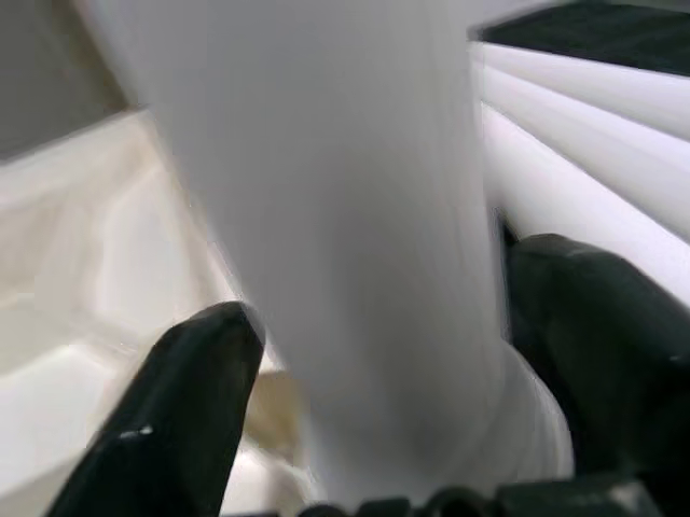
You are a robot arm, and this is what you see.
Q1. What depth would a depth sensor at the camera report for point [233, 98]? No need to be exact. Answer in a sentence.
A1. Measured from the camera, point [233, 98] is 6 cm away.

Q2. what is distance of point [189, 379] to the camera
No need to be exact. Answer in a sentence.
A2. The camera is separated from point [189, 379] by 7 cm.

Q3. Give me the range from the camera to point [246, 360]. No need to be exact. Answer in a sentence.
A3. Measured from the camera, point [246, 360] is 9 cm away.

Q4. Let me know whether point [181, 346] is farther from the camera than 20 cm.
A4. no

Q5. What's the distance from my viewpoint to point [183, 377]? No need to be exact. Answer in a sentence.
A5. The distance between the lens and point [183, 377] is 7 cm.

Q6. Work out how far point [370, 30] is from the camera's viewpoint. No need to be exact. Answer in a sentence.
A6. The depth at point [370, 30] is 5 cm.

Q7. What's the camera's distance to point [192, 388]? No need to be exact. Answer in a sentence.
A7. The camera sees point [192, 388] at a depth of 7 cm.

